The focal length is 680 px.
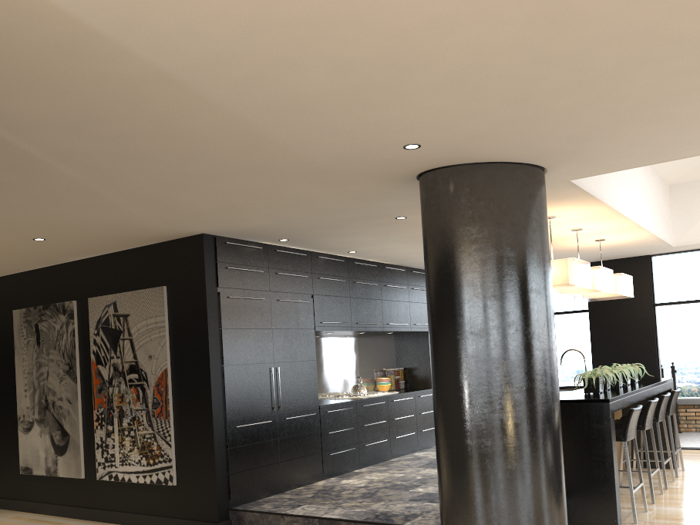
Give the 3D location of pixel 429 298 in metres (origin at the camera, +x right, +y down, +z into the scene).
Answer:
(0.53, 0.25, 4.58)

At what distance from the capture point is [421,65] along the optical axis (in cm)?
299

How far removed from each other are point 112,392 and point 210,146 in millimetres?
3838

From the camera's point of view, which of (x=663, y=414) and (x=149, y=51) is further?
(x=663, y=414)

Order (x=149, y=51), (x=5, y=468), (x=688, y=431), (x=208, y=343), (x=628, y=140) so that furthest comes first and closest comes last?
(x=688, y=431) → (x=5, y=468) → (x=208, y=343) → (x=628, y=140) → (x=149, y=51)

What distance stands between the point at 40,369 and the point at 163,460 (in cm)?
216

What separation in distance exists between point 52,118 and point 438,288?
2.45 metres

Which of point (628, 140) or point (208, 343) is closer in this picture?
point (628, 140)

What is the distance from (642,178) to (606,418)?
324 centimetres

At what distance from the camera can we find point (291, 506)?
5.95 metres

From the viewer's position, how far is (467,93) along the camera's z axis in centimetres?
333

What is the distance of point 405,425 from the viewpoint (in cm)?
873

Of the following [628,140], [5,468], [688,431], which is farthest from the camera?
[688,431]

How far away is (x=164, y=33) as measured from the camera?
260 centimetres

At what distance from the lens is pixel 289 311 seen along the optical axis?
7.08 m

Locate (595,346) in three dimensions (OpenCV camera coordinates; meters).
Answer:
(3.60, 1.23, 9.86)

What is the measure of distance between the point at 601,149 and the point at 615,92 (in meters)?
0.99

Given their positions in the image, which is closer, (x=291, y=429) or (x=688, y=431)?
(x=291, y=429)

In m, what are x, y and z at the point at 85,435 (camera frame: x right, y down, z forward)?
(-2.78, 1.81, 7.02)

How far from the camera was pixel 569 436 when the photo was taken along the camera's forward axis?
555 centimetres

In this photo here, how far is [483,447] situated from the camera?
167 inches

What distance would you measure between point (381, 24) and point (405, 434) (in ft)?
22.5

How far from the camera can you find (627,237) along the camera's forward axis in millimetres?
7956
